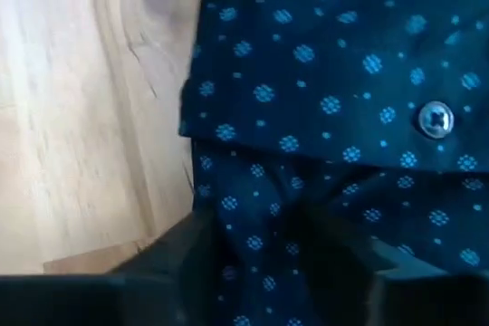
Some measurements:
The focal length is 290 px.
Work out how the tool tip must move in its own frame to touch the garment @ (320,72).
Right 20 mm, up 50 mm, forward 10 mm
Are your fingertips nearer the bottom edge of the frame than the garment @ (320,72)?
Yes
